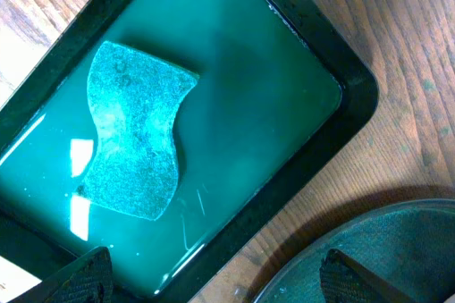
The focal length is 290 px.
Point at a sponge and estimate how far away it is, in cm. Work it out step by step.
Position in the image: (134, 134)
Endpoints: (117, 211), (147, 54)
Size in pixels = √((147 - 117)² + (211 - 54)²) = 160 px
Actual size ≈ 11.3 cm
Depth = focal length · actual size / size in pixels = 290 · 11.3 / 160 = 20.5 cm
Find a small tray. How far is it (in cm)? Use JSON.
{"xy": [349, 98], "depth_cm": 23.4}
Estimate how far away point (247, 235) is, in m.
0.228
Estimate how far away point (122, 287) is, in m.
0.258
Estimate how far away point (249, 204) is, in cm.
25.1
